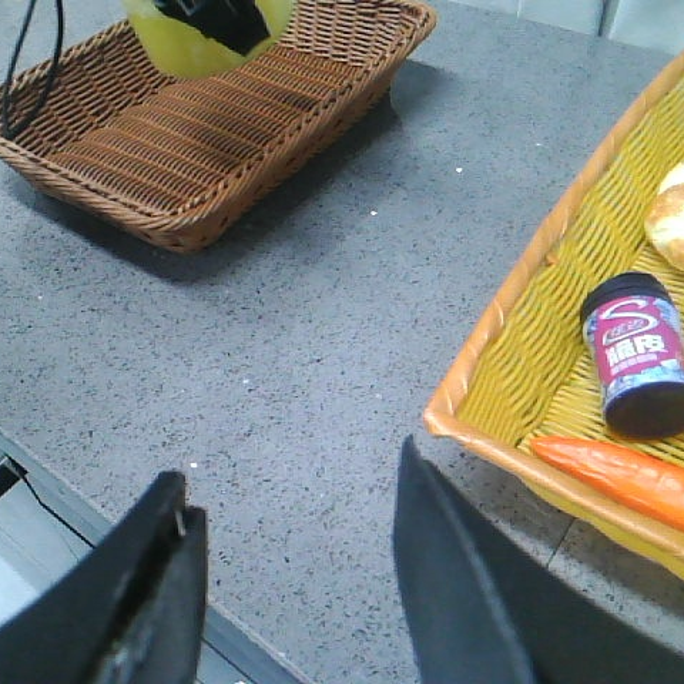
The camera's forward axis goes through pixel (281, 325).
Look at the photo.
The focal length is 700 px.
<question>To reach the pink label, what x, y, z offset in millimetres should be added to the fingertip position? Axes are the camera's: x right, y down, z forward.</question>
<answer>[176, -29, 245]</answer>
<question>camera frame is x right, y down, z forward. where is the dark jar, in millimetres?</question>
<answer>[180, 35, 342]</answer>
